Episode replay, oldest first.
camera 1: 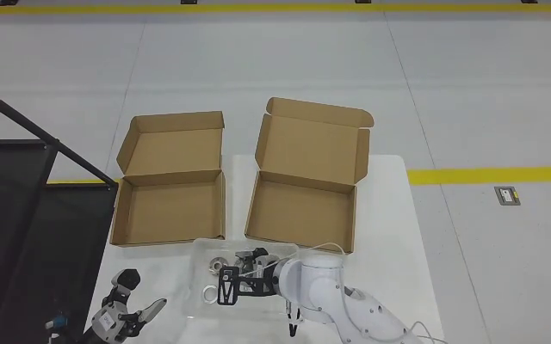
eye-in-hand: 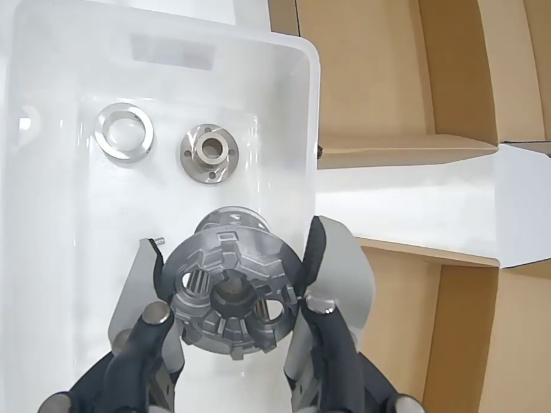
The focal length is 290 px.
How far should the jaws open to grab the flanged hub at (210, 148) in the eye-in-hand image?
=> 5.7 cm
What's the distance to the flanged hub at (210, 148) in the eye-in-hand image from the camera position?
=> 28.2 cm
